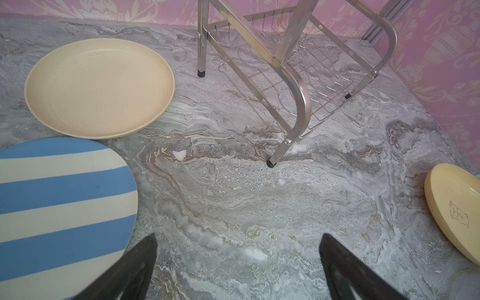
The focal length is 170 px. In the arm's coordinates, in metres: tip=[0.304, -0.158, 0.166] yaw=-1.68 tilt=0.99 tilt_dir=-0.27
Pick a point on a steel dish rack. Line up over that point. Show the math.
Steel dish rack: at (280, 63)
Spot straight below the gripper: (208, 246)
Offset right in the picture: about 0.052 m
Offset up in the picture: about 0.167 m
Picture right, in the arm's axes = (cos(yaw), sin(yaw)) = (cos(-1.68), sin(-1.68)) = (-0.109, -0.994)
Picture up, in the arm's axes = (-sin(yaw), cos(yaw)) = (0.994, -0.109)
Move = offset right * picture right + offset up * picture up = 0.052 * (-0.109, -0.994) + 0.167 * (0.994, -0.109) = (0.160, -0.070) m
Target = tip + move = (0.304, -0.158) + (0.160, -0.070) = (0.464, -0.228) m
Distance to move = sqrt(0.160^2 + (-0.070)^2) = 0.175 m
Lined up to begin with (within 0.02 m)? 0.175 >= 0.02, so no
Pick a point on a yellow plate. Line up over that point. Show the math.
Yellow plate: at (100, 85)
Spot straight below the gripper: (208, 246)
Offset right in the picture: about -0.202 m
Offset up in the picture: about 0.228 m
Picture right, in the arm's axes = (cos(yaw), sin(yaw)) = (cos(-1.68), sin(-1.68)) = (-0.109, -0.994)
Picture up, in the arm's axes = (-sin(yaw), cos(yaw)) = (0.994, -0.109)
Move = offset right * picture right + offset up * picture up = -0.202 * (-0.109, -0.994) + 0.228 * (0.994, -0.109) = (0.249, 0.176) m
Target = tip + move = (0.304, -0.158) + (0.249, 0.176) = (0.553, 0.018) m
Distance to move = sqrt(0.249^2 + 0.176^2) = 0.305 m
Lined up to begin with (within 0.02 m)? 0.305 >= 0.02, so no
